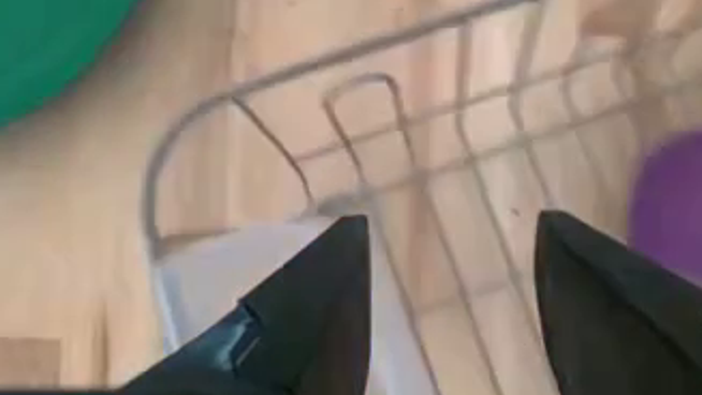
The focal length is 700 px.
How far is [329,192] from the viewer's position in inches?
14.59

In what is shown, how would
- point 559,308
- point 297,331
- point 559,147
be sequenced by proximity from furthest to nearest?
point 559,147 → point 559,308 → point 297,331

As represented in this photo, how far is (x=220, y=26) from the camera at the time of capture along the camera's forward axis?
380mm

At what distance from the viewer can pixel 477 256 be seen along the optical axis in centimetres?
36.1

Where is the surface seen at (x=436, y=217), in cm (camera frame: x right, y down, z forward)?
(4.5, 1.0, 36.4)

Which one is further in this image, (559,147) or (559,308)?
(559,147)

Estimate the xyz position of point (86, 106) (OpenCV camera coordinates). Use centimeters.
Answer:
(-14.3, -5.0, 38.5)

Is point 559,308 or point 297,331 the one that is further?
point 559,308

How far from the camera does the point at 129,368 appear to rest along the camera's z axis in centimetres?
37.7

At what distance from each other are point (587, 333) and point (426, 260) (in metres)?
0.279

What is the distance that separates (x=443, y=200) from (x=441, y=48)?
0.267 feet

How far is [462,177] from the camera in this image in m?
0.364

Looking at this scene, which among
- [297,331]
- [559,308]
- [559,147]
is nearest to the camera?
[297,331]

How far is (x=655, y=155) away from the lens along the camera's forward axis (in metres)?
0.302

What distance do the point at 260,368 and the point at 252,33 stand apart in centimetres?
33.4

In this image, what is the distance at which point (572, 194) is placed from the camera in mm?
358

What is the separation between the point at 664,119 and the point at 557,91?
0.189ft

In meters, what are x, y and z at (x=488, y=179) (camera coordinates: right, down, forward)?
(0.072, -0.010, 0.363)

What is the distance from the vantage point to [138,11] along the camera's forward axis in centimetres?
38.5

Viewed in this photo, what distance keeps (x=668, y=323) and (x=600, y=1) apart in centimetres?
33.1

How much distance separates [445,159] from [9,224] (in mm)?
236

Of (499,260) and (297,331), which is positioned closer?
(297,331)

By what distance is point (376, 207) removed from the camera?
1.207 feet
